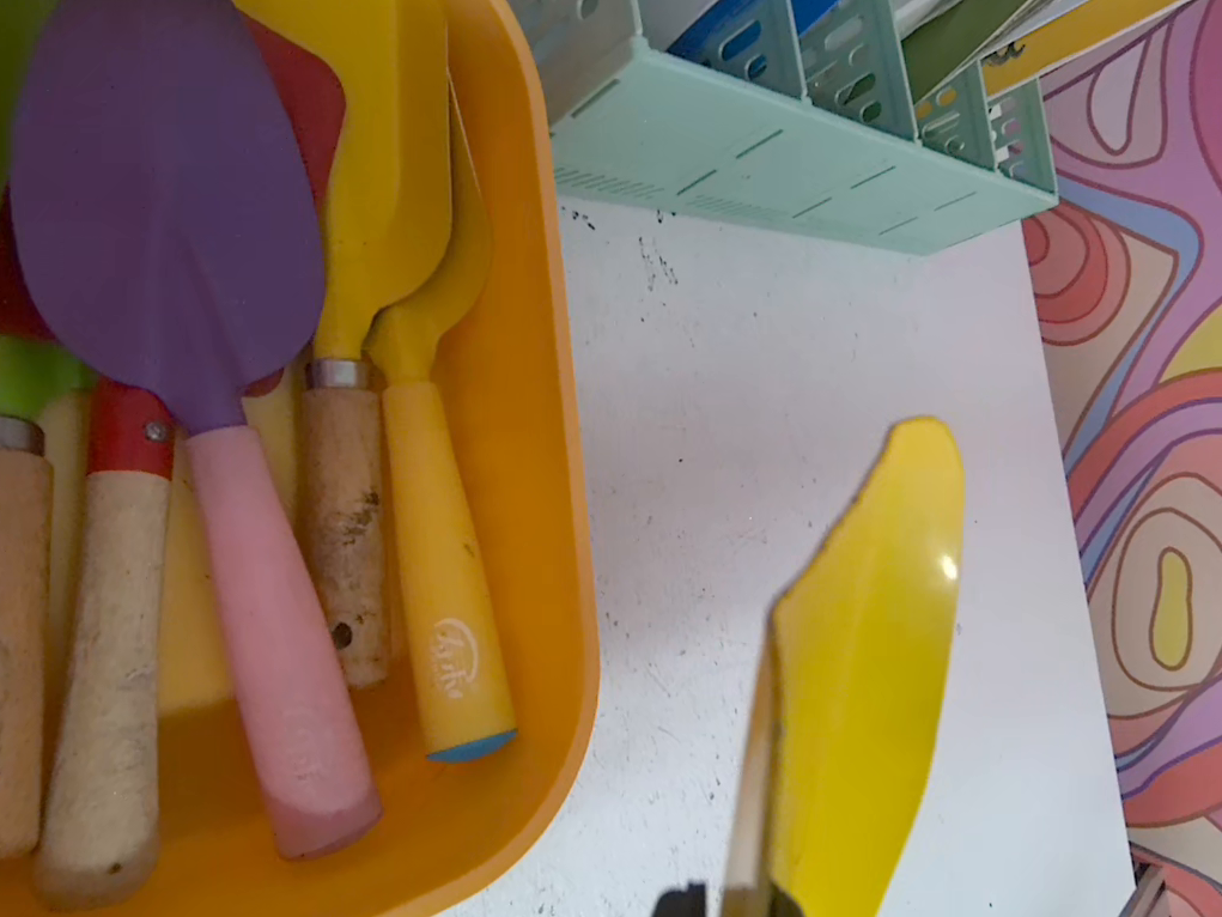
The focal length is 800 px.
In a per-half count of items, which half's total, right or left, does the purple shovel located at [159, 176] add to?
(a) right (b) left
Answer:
b
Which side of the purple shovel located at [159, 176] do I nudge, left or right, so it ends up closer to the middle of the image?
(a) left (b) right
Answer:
a
